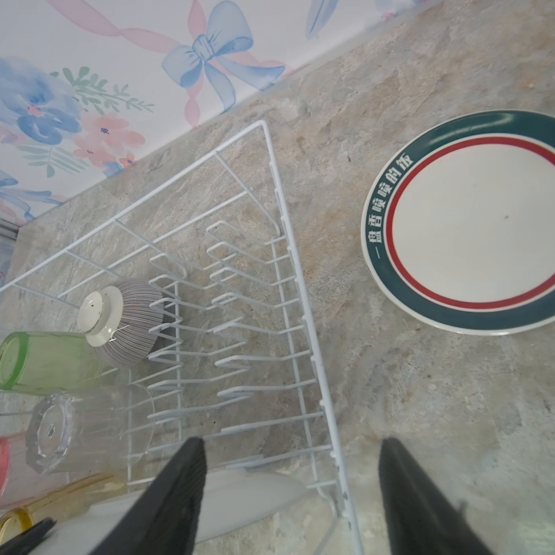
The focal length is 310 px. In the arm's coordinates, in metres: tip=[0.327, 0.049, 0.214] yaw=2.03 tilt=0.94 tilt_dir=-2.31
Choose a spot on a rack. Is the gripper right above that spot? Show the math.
Rack: pixel (233, 376)
Spot straight below the gripper: (396, 425)
Offset right in the picture ≈ -0.171 m
Offset up in the picture ≈ 0.046 m
Picture right, in the arm's axes = (cos(yaw), sin(yaw)) = (cos(2.03), sin(2.03)) = (-0.443, 0.896)
Picture up, in the arm's axes = (-sin(yaw), cos(yaw)) = (-0.896, -0.443)
Move = offset right * picture right + offset up * picture up = -0.171 * (-0.443, 0.896) + 0.046 * (-0.896, -0.443) = (0.035, -0.174) m
Target = tip + move = (0.327, 0.049) + (0.035, -0.174) = (0.362, -0.125) m
Distance to move = sqrt(0.035^2 + (-0.174)^2) = 0.177 m
Lined up (within 0.02 m)? 0.177 >= 0.02, so no
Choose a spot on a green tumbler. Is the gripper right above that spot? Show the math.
Green tumbler: pixel (45, 363)
Spot straight below the gripper: (396, 425)
Offset right in the picture ≈ -0.379 m
Offset up in the picture ≈ 0.064 m
Picture right, in the arm's axes = (cos(yaw), sin(yaw)) = (cos(2.03), sin(2.03)) = (-0.443, 0.896)
Picture up, in the arm's axes = (-sin(yaw), cos(yaw)) = (-0.896, -0.443)
Move = offset right * picture right + offset up * picture up = -0.379 * (-0.443, 0.896) + 0.064 * (-0.896, -0.443) = (0.111, -0.368) m
Target = tip + move = (0.327, 0.049) + (0.111, -0.368) = (0.438, -0.319) m
Distance to move = sqrt(0.111^2 + (-0.368)^2) = 0.384 m
Lined up (within 0.02 m)? 0.384 >= 0.02, so no
